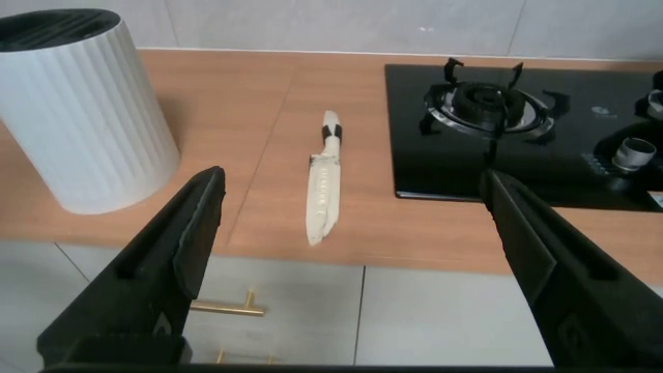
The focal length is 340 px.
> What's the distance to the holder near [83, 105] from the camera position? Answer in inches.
The depth is 12.8 in.
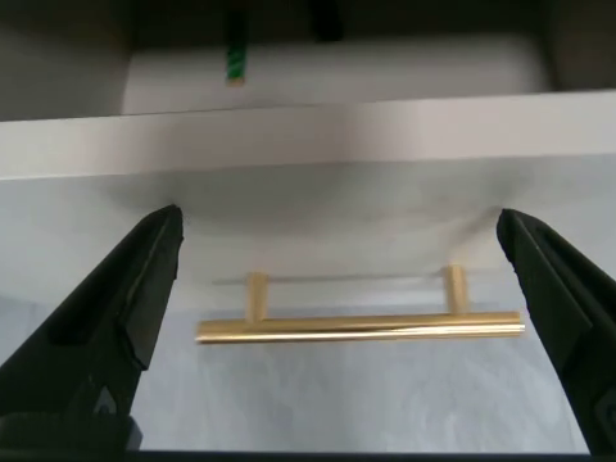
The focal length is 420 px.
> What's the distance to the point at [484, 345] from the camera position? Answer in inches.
The depth is 24.5 in.
